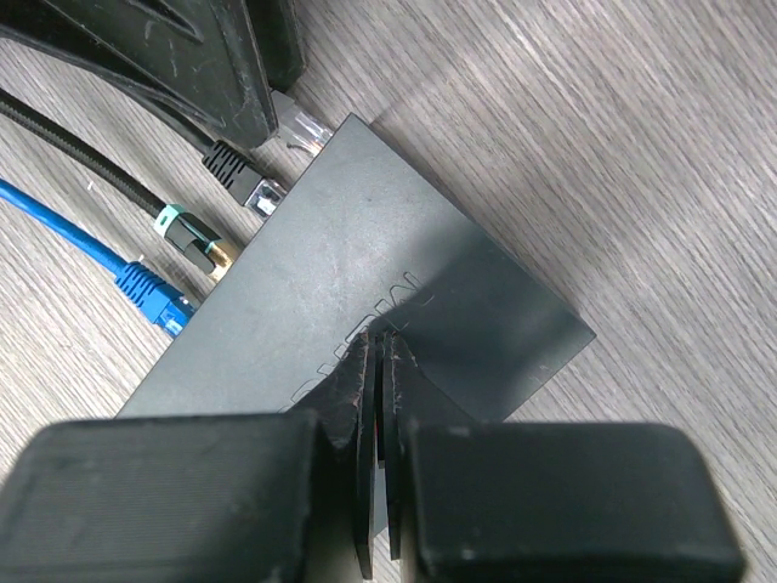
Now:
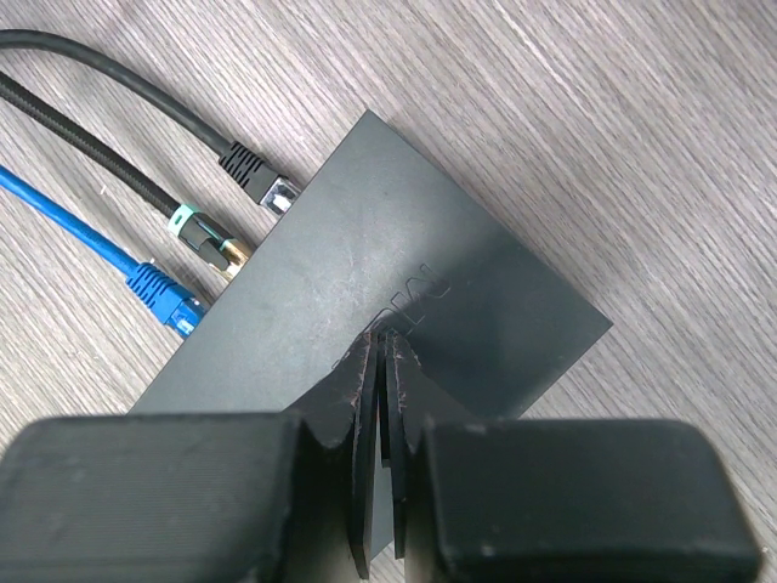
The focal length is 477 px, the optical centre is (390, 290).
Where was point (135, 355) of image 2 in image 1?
[128, 349]
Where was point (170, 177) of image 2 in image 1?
[156, 174]
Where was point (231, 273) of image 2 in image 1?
[217, 275]
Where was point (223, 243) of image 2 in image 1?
[209, 245]
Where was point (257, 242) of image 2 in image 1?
[245, 241]
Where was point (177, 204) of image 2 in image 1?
[163, 204]
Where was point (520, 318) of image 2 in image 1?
[503, 328]
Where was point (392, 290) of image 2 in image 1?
[376, 297]
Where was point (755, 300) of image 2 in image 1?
[745, 308]
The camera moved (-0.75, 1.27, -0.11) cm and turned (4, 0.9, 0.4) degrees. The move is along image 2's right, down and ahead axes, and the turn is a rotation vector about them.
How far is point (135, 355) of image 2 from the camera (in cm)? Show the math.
Same point in image 1: (128, 349)
Lens distortion: small
Corrected for the turn = (128, 349) rotated by (-4, -0.9, -0.4) degrees = (116, 386)
Disparity in y = 386 - 355 = 31 px
Pixels from centre = 386 - 290 = 96 px
Depth = (focal length * move down - pixels from centre * move ahead) / disparity = (477 * 1.27 - 96 * (-0.11)) / 31 = (605.79 - (-10.56)) / 31 = 616.35 / 31 = 19.9 cm
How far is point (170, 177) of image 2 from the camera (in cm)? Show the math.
Same point in image 1: (156, 174)
Lens distortion: small
Corrected for the turn = (156, 174) rotated by (-4, -0.9, -0.4) degrees = (149, 210)
Disparity in y = 210 - 177 = 33 px
Pixels from centre = 210 - 290 = -80 px
Depth = (focal length * move down - pixels from centre * move ahead) / disparity = (477 * 1.27 - (-80) * (-0.11)) / 33 = (605.79 - 8.8) / 33 = 596.99 / 33 = 18.1 cm
